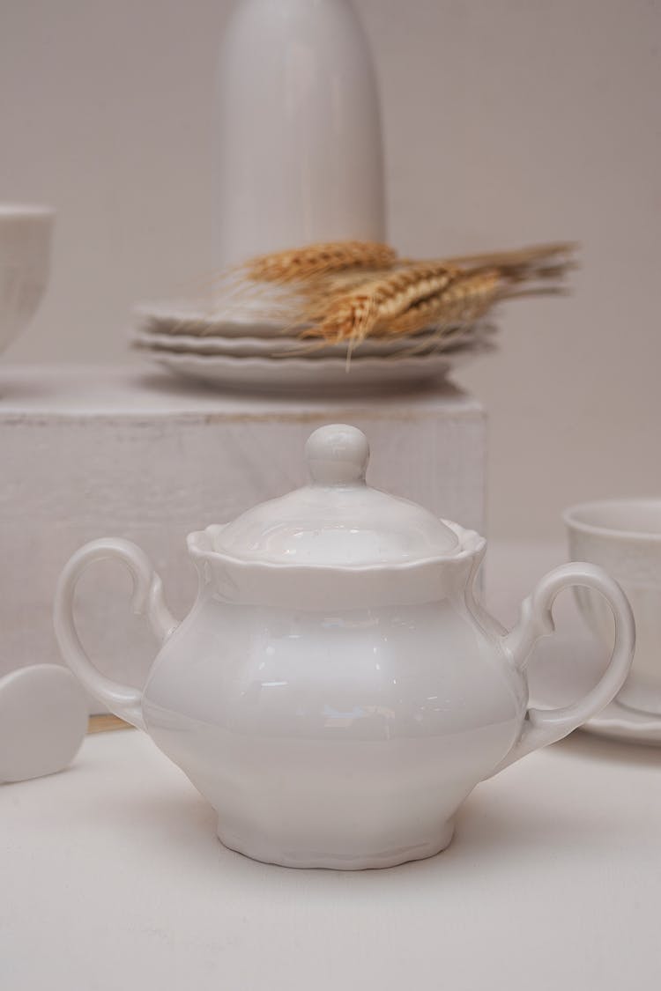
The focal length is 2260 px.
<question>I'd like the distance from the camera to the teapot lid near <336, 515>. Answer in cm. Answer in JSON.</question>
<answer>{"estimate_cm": 75.3}</answer>
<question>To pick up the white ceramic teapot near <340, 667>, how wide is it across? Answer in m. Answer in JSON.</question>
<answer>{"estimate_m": 0.184}</answer>
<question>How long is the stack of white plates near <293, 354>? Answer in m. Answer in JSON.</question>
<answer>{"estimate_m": 0.145}</answer>
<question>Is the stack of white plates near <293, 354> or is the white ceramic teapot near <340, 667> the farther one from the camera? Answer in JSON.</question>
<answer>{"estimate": "stack of white plates"}</answer>
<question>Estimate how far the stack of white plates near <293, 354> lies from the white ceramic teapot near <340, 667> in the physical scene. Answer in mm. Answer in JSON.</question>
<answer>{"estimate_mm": 213}</answer>
